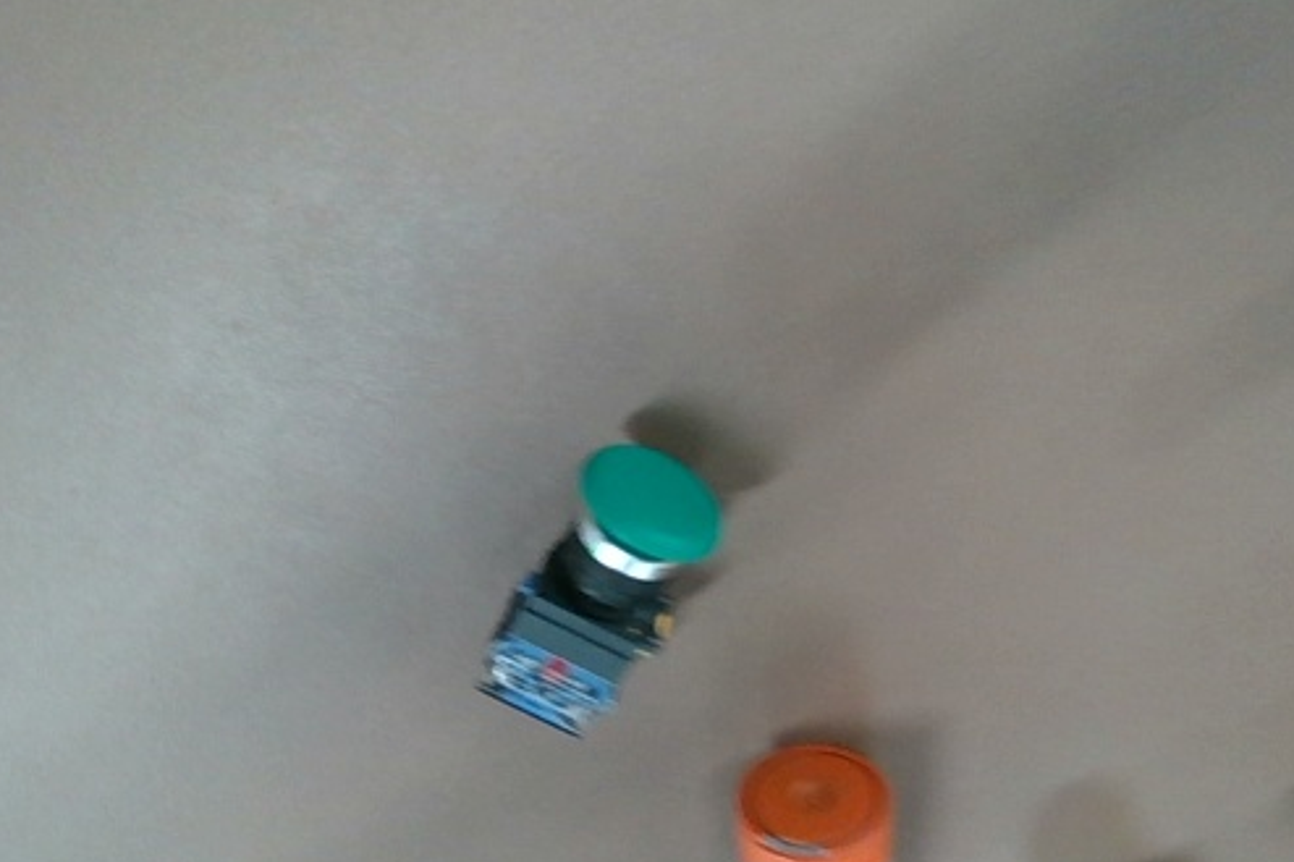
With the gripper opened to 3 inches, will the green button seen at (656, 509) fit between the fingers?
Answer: Yes.
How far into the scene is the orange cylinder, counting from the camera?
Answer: Approximately 11.6 inches.
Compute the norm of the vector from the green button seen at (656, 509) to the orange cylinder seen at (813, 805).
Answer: Approximately 4.2 inches.
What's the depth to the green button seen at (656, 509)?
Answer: Approximately 9.7 inches.
